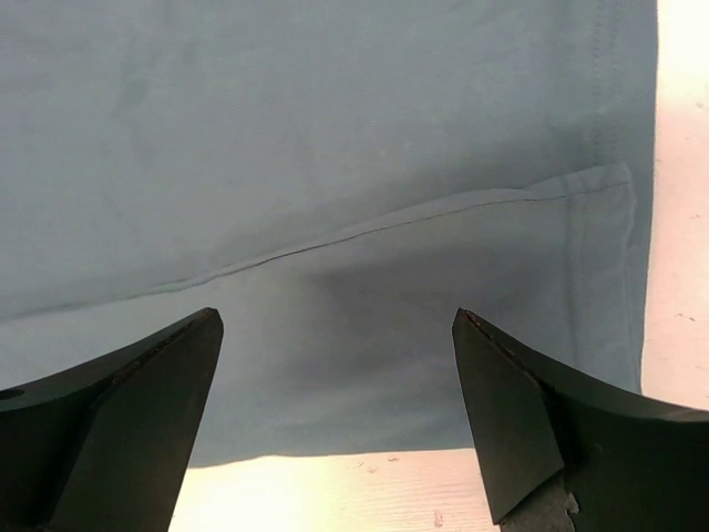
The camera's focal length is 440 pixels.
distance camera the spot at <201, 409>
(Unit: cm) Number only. 13.3
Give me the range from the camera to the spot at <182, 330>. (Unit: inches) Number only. 4.7
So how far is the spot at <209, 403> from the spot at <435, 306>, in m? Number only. 0.149
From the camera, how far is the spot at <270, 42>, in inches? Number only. 7.2
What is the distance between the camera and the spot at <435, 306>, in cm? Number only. 21.3
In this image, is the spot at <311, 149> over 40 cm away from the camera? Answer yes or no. no
